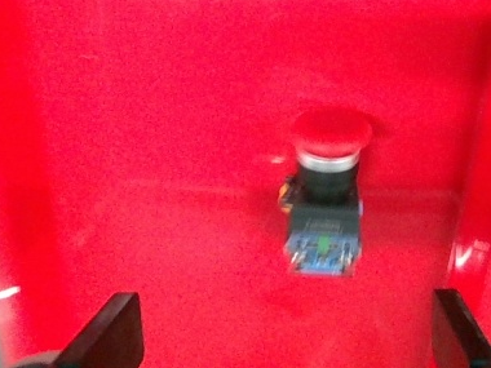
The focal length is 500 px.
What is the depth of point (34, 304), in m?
0.27
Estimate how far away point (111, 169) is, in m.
0.26
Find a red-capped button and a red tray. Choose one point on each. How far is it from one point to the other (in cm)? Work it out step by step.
Red-capped button: at (326, 132), depth ≈ 24.3 cm
Red tray: at (133, 35), depth ≈ 22.9 cm
Gap in the image plane ≈ 9.9 cm
Depth gap = 24.3 − 22.9 = 1.4 cm
Total distance = √(gap in the image plane² + depth gap²) = √(9.9² + 1.4²) = 10.0 cm
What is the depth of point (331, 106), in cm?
24.1
